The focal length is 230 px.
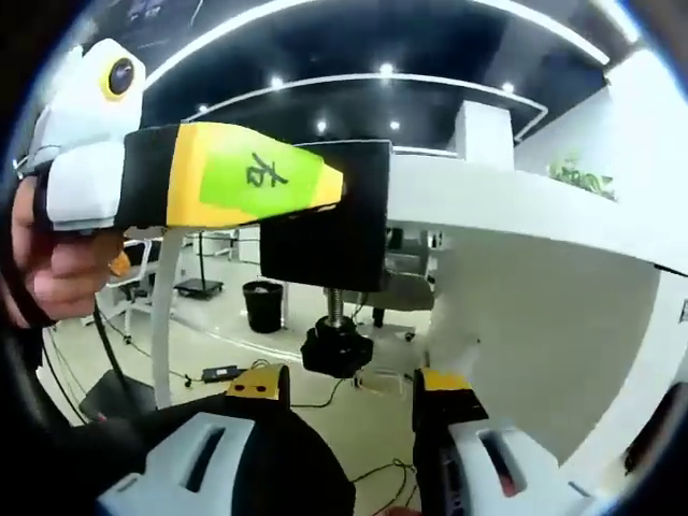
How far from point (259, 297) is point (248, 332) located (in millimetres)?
256

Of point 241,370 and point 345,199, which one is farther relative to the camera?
point 241,370

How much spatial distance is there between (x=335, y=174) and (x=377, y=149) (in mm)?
18

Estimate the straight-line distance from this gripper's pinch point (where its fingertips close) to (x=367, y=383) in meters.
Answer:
0.96

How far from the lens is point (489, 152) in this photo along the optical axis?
2435mm

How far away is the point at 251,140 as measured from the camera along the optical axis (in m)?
0.05

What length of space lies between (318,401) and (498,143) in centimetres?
345.4

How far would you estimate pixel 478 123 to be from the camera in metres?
2.39

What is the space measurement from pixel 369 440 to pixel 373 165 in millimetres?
866

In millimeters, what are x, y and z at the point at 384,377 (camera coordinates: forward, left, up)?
(978, -146, -573)

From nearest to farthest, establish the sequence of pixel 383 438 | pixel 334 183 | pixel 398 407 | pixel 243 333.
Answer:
1. pixel 334 183
2. pixel 383 438
3. pixel 398 407
4. pixel 243 333

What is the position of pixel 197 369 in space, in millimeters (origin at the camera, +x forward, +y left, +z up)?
(821, 771, -545)

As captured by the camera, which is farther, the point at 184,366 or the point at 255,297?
the point at 255,297

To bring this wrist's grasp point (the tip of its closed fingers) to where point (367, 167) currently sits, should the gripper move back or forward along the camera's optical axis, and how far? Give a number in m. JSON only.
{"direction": "back", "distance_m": 0.057}

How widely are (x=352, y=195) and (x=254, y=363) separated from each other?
3.857 ft

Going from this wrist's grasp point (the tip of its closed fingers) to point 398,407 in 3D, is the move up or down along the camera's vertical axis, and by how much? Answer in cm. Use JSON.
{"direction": "down", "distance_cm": 56.0}

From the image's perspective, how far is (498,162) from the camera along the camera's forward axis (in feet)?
7.98

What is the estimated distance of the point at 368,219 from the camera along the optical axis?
2.90 inches

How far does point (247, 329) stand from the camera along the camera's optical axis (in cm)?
130.4

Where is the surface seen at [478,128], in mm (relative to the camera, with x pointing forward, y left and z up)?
(2406, -1728, 1801)

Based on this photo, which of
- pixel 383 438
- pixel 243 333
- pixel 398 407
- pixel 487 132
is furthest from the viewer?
pixel 487 132

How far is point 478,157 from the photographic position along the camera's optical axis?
248.6 cm

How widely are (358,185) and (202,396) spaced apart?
3.466ft

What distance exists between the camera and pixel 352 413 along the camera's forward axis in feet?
2.44

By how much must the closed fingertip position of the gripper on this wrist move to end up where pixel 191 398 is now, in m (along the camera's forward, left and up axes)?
(0.498, 0.686, -0.527)

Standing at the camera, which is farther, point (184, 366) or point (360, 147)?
point (184, 366)

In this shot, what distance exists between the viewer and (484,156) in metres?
2.46
